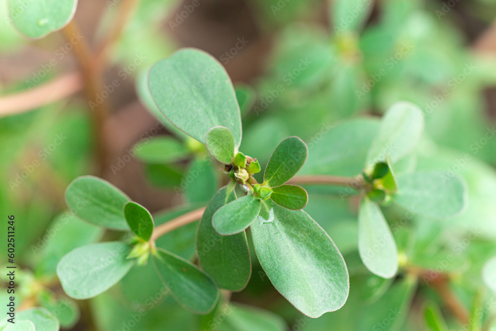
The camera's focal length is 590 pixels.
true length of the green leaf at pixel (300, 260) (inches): 0.9
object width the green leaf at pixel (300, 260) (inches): 0.5
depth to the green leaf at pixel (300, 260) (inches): 4.1
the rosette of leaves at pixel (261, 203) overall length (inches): 2.1
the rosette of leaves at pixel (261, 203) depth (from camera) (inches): 4.2
